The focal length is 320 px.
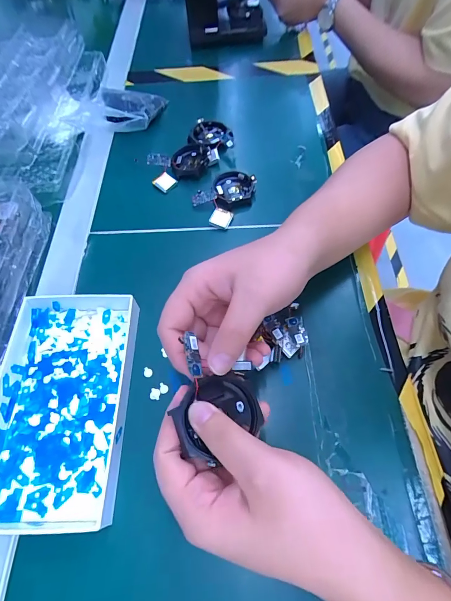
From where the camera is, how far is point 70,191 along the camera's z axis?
1.260 ft

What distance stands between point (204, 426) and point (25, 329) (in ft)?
0.684

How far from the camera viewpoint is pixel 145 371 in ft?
0.915

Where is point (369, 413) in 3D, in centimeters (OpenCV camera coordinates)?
(11.5, 9.1, 25.6)

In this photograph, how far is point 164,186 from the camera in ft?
1.265

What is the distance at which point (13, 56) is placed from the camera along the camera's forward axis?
0.471 meters

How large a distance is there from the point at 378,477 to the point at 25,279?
357mm

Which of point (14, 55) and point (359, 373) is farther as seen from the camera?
point (14, 55)

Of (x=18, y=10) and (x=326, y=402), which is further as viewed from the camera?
(x=18, y=10)

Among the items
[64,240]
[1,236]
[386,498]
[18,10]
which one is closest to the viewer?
[386,498]

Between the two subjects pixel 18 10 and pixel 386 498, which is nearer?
pixel 386 498

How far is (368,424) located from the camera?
252 millimetres

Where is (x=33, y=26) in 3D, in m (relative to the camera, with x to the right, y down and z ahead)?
(-0.515, -0.733, 0.855)

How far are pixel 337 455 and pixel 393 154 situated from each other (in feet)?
0.859

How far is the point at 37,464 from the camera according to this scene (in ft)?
0.804

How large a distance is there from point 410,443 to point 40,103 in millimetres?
553

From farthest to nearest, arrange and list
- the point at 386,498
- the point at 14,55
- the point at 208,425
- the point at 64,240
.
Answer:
the point at 14,55 > the point at 64,240 > the point at 386,498 > the point at 208,425

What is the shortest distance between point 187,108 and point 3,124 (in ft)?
0.794

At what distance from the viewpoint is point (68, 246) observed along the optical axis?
1.173 ft

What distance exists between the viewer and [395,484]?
0.232 m

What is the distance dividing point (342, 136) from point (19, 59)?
60.6cm

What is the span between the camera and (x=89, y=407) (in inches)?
10.36

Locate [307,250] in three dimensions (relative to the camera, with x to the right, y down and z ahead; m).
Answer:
(0.058, -0.036, 0.225)
